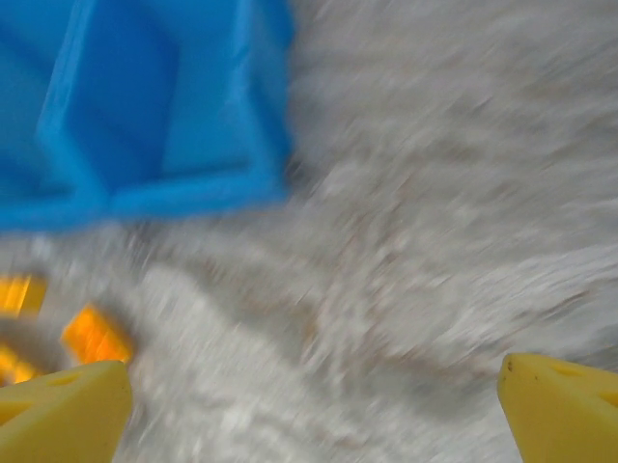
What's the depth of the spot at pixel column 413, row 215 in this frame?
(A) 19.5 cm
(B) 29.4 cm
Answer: B
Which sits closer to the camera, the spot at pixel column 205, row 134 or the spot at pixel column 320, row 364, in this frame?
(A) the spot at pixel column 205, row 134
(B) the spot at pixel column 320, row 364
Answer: B
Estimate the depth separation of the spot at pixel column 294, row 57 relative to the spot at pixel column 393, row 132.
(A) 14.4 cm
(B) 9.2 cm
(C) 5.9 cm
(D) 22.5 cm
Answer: C
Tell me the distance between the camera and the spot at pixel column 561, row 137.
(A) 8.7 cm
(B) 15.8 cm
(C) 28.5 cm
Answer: C
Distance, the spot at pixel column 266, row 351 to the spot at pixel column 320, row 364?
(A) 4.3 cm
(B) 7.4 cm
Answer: A
